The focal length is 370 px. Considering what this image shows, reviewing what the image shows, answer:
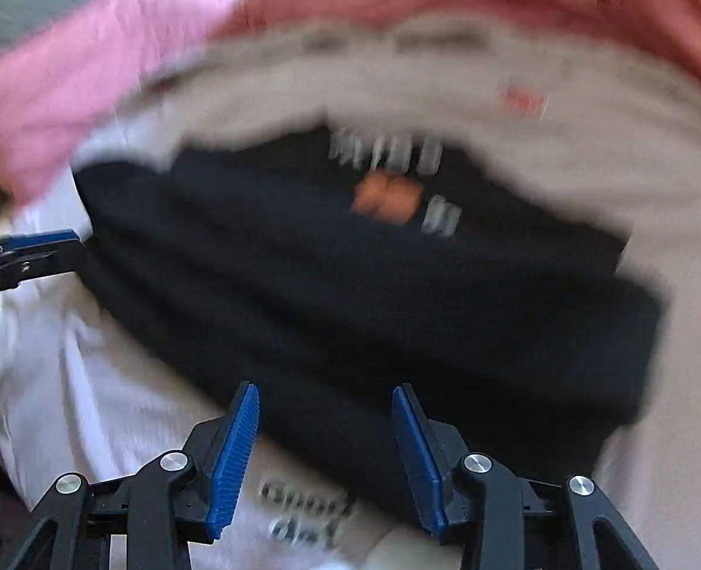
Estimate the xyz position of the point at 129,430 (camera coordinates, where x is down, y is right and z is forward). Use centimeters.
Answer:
(8.7, -13.3, 17.8)

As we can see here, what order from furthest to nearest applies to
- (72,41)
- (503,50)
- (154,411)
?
(72,41) > (503,50) > (154,411)

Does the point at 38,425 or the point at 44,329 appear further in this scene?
the point at 44,329

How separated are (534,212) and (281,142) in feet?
0.722

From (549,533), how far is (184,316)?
0.678ft

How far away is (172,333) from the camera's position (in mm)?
201

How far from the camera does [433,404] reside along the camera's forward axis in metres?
0.155

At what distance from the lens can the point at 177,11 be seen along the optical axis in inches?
22.17

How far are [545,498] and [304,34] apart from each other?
0.602 meters

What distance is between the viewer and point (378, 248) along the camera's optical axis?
0.187 metres

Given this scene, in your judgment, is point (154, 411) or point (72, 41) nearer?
point (154, 411)

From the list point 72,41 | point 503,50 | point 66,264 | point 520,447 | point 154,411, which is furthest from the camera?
point 72,41

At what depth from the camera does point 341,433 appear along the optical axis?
0.152 meters

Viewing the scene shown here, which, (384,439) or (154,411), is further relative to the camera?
(154,411)

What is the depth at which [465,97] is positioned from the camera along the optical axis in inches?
12.22

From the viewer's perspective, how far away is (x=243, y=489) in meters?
0.154

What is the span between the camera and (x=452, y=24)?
0.379 metres

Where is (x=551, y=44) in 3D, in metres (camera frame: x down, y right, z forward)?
(-0.310, 0.265, 0.342)

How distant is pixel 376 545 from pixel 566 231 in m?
0.198

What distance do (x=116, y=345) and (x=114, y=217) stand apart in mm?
108

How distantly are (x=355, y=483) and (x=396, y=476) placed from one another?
0.020 m

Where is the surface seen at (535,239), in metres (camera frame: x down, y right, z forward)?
(-0.028, 0.109, 0.194)

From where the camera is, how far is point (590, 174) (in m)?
0.237
